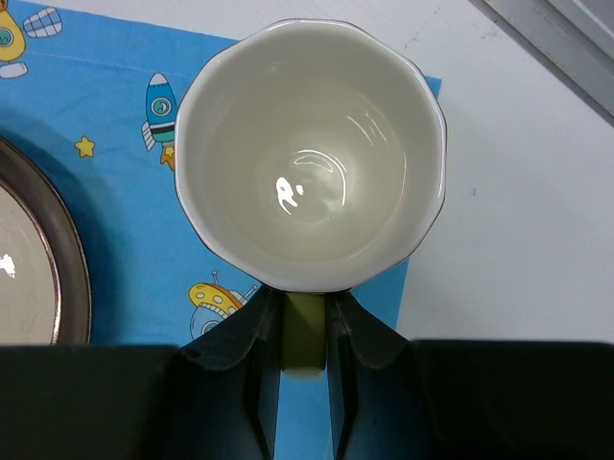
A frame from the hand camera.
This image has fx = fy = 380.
**Question:** Between the surface at (600,311) and the cream cup at (312,163), which is nearer the lens? Reply in plain English.
**Answer:** The cream cup at (312,163) is closest.

**Question:** Between the surface at (468,149) and the surface at (308,33), which is nearer the lens? Reply in plain English.
**Answer:** The surface at (308,33) is closest.

**Question:** Give me the range from the camera to the surface at (116,248). Reply in plain English.
**Answer:** About 22.6cm from the camera.

**Question:** Depth of the surface at (118,166) from the viewer? Reply in plain English.
**Answer:** The camera is 22.6cm from the surface at (118,166).

**Question:** what depth is the surface at (519,34) at
Reply in plain English.
**Answer:** Roughly 24.3cm.

